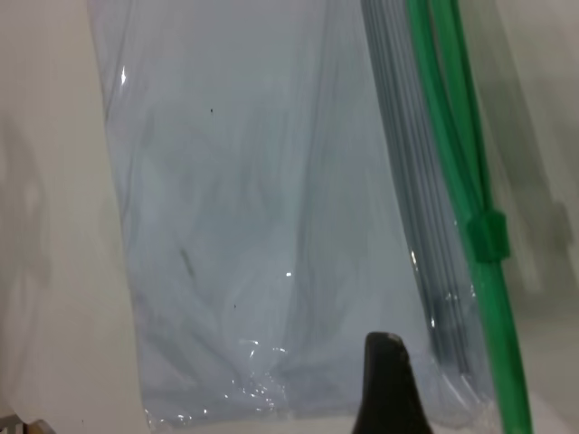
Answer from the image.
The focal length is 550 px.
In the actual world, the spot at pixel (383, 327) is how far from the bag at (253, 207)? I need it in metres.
0.080
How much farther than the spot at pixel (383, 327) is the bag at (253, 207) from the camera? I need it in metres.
0.046
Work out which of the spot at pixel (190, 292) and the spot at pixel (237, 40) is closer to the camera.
spot at pixel (237, 40)
